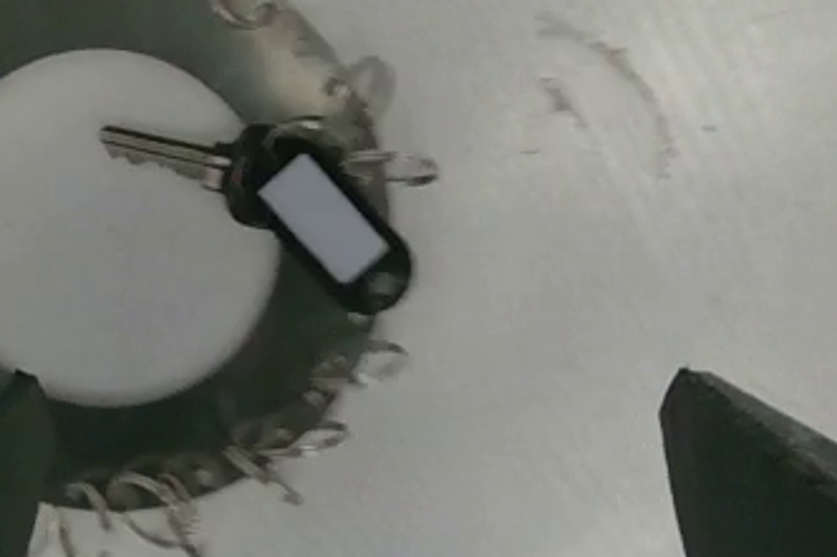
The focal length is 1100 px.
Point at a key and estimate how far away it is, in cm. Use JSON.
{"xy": [273, 170], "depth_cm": 25.6}
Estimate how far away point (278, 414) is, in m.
0.27
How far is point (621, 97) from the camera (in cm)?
25.0
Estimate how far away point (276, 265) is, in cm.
26.0
